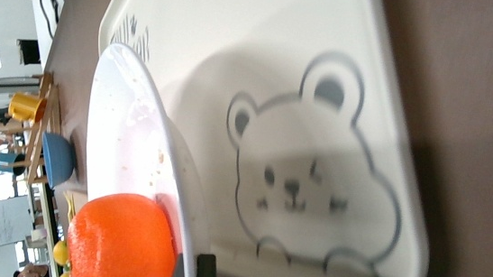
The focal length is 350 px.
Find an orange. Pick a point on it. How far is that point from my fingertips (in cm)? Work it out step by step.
Where the fingertips would meet: pixel (199, 275), depth ~ 16.4 cm
Orange: pixel (123, 255), depth ~ 18.1 cm
Forward = object depth - fingertip depth = 18.1 - 16.4 = 1.7 cm
Right of the fingertips ~ -4.1 cm
Down from the fingertips ~ -0.4 cm
Straight-line distance = sqrt(forward**2 + right**2 + down**2) = sqrt(1.7**2 + (-4.1)**2 + (-0.4)**2) = 4.5 cm
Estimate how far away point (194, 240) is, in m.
0.142
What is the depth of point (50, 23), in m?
0.904
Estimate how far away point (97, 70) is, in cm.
23.4
